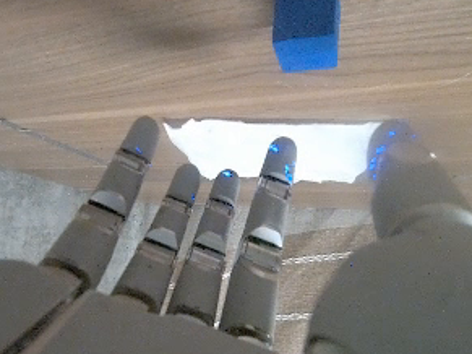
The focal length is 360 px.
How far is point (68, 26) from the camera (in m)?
0.198
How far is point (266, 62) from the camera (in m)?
0.215
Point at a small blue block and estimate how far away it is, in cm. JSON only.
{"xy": [305, 28], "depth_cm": 14.6}
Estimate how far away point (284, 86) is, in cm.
24.4
